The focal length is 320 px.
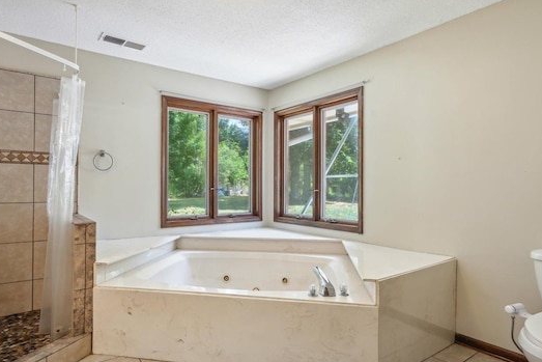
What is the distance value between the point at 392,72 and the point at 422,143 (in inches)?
26.1

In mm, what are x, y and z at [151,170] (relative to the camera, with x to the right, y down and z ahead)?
(-1183, -102, 3075)

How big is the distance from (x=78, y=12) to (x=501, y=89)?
283 cm

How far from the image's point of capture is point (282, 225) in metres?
3.72

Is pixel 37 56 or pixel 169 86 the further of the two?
pixel 169 86

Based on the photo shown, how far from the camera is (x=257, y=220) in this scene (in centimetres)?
382

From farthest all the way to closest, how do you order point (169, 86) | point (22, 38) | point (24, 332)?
point (169, 86)
point (22, 38)
point (24, 332)

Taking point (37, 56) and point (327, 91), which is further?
point (327, 91)

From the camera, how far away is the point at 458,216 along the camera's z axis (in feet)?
7.62

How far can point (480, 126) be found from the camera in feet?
7.30

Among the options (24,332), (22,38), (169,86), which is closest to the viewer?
(24,332)

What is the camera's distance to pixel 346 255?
279 cm

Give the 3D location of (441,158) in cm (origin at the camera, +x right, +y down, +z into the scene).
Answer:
(124, -17, 242)

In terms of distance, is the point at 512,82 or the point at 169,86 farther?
the point at 169,86

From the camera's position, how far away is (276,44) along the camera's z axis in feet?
8.75

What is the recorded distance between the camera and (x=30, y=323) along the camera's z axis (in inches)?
83.6

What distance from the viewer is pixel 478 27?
2.24 m

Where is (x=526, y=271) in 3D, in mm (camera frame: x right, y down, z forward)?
(1536, 545, 2016)

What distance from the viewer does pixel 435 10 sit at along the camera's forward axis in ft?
7.30

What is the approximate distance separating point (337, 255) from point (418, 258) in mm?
689

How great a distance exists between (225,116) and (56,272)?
2328mm

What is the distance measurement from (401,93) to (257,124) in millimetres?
1733

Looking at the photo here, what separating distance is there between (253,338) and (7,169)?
219 centimetres
